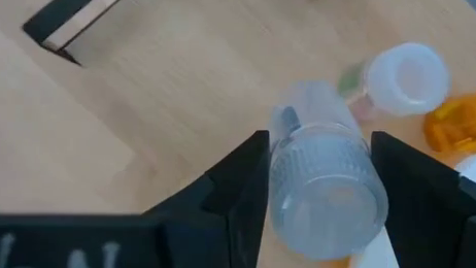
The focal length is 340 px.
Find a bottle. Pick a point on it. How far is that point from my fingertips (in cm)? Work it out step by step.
Where the fingertips would meet: at (320, 148), depth ≈ 10.9 cm
Bottle: at (396, 84), depth ≈ 14.6 cm
Forward = object depth - fingertip depth = 14.6 - 10.9 = 3.7 cm
Right of the fingertips ≈ 3.7 cm
Down from the fingertips ≈ -2.2 cm
Straight-line distance = √(forward² + right² + down²) = √(3.7² + 3.7² + (-2.2)²) = 5.7 cm
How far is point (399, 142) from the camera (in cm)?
9.8
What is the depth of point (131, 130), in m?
0.313
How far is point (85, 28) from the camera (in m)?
0.179
